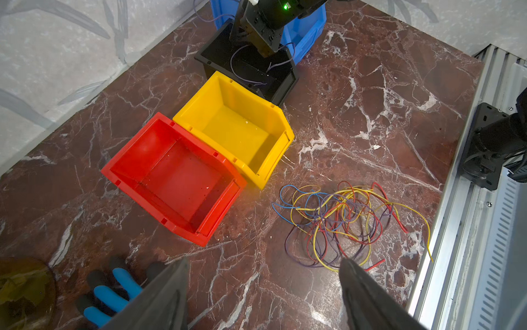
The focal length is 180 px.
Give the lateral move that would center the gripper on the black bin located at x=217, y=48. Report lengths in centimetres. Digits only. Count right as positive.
-9.4
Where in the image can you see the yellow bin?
x=236, y=131
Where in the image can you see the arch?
can't see any arch
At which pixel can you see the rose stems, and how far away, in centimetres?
not in this picture
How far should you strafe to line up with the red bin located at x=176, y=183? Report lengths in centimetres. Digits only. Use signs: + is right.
-16.1
